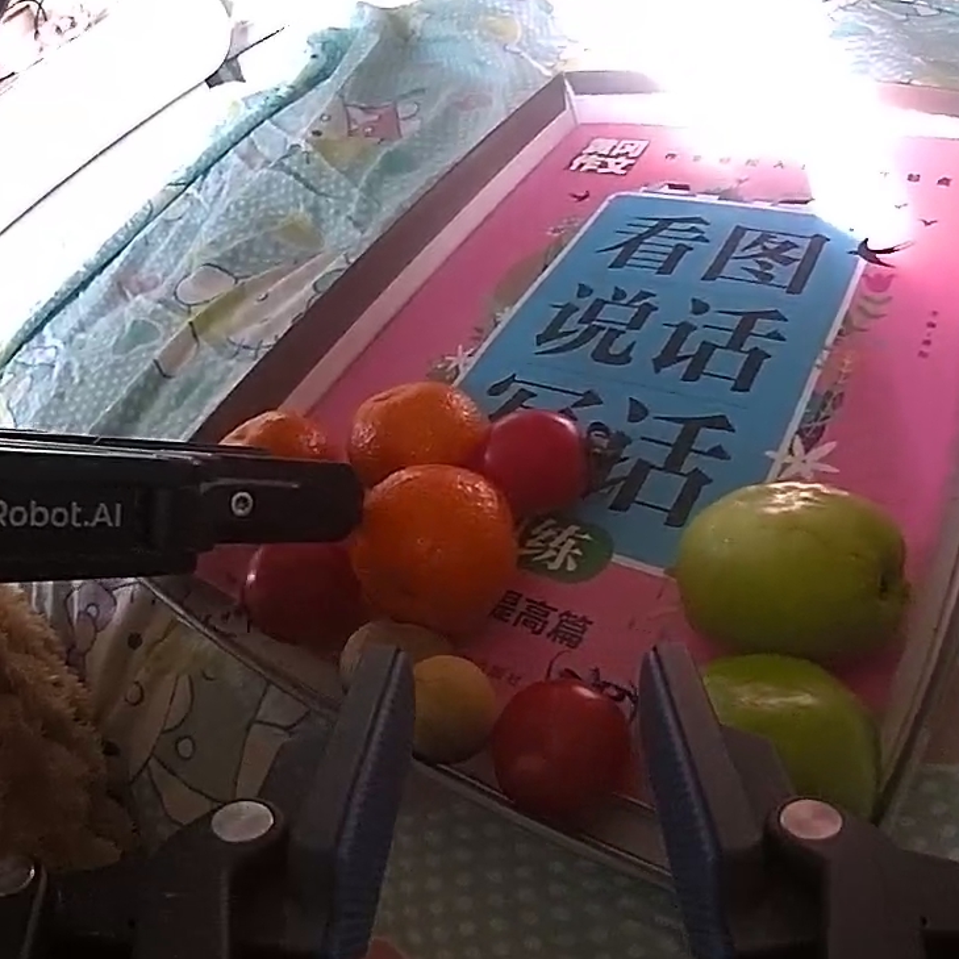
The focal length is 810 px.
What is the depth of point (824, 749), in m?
0.115
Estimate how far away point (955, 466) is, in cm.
18.8
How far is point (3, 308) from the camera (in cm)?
46.2
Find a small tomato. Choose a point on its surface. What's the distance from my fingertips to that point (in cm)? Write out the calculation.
Where the fingertips would meet: at (540, 682), depth ≈ 12.9 cm
Small tomato: at (562, 742), depth ≈ 14.7 cm
Ahead = object depth - fingertip depth = 14.7 - 12.9 = 1.8 cm
Right of the fingertips ≈ 0.4 cm
Down from the fingertips ≈ 1.7 cm
Total distance = √(ahead² + right² + down²) = √(1.8² + 0.4² + 1.7²) = 2.5 cm
